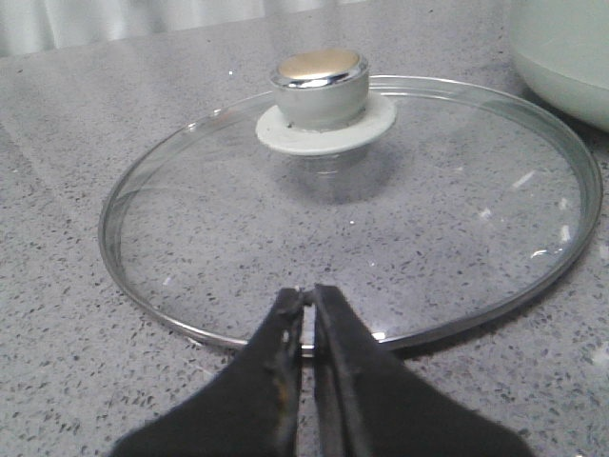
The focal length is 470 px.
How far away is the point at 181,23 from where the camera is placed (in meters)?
0.609

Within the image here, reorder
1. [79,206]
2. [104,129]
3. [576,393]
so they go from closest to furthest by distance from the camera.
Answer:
[576,393], [79,206], [104,129]

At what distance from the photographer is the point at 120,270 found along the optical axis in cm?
21.5

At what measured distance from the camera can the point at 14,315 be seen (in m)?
0.201

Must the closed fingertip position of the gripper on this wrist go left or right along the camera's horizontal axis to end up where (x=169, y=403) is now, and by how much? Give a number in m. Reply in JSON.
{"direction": "left", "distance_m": 0.044}

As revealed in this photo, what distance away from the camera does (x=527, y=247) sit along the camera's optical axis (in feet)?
0.626

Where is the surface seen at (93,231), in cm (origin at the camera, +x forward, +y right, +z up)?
(24.6, -11.0, -1.2)

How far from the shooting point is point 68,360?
17.7 centimetres

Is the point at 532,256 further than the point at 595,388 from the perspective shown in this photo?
Yes

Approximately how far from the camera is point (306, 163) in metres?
0.274

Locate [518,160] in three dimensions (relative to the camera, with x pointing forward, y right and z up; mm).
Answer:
(244, 110, 25)

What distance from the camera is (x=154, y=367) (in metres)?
0.168

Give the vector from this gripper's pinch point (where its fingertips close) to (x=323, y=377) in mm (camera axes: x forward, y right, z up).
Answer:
(-23, 4, 0)

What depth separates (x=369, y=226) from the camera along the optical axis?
0.216 metres

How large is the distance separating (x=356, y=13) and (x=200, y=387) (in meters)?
0.497

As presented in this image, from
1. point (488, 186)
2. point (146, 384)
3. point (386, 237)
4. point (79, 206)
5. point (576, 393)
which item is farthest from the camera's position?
point (79, 206)

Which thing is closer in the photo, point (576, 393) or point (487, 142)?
point (576, 393)

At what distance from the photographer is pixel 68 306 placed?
0.661ft

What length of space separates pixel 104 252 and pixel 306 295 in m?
0.149

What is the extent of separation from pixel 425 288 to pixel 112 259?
0.143 metres

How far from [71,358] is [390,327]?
4.68 inches

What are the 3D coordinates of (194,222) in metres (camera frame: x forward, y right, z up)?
(0.240, -0.056, -0.006)

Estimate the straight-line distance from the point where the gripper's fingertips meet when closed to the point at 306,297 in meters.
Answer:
0.015

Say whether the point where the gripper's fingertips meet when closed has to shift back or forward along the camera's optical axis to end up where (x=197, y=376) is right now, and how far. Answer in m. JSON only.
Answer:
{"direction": "forward", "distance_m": 0.046}

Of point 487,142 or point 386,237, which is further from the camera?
point 487,142

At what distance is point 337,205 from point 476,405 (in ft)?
0.382
